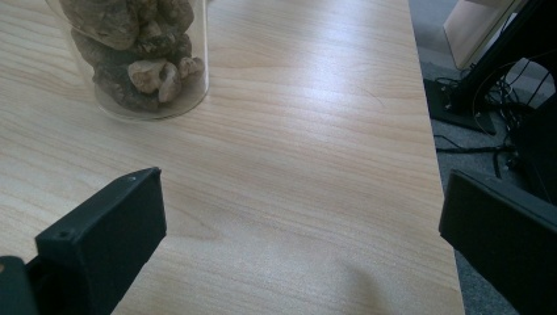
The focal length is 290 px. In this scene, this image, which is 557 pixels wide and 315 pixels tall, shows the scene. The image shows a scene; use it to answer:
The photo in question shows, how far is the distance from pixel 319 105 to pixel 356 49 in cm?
8.4

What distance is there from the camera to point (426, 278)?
4.60 inches

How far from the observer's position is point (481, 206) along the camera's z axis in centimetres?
7.6

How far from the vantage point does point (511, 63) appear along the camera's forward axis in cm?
112.3

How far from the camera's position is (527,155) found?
1120mm

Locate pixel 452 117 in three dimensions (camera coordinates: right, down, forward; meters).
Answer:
(0.799, -0.182, 1.299)

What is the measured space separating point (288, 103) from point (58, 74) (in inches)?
5.20

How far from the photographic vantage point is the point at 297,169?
143 mm

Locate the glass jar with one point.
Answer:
[141, 55]

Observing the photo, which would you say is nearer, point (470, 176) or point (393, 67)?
point (470, 176)

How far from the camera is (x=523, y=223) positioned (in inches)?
2.57

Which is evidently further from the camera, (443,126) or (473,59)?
(473,59)

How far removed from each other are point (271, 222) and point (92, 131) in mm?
98

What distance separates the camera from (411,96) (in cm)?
19.8

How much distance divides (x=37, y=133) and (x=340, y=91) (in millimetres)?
168

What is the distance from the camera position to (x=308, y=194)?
5.29 inches

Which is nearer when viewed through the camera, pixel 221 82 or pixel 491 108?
pixel 221 82

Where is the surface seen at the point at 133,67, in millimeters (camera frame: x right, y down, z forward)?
(-64, -40, 126)
